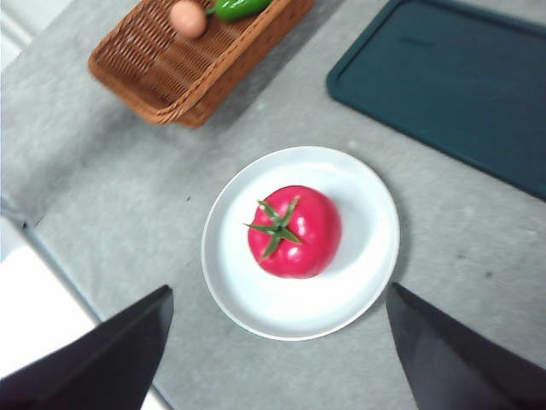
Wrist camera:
**What distance separates the point at [128, 89] from the camera?**
45.0cm

**The point at [311, 355] and the point at [128, 89]: distance?**
35.4cm

**What's the camera depth reading for the point at [275, 376]?**
32.6cm

**From the camera's point of view, which is nearer: the point at [18, 185] or the point at [46, 47]?**
the point at [18, 185]

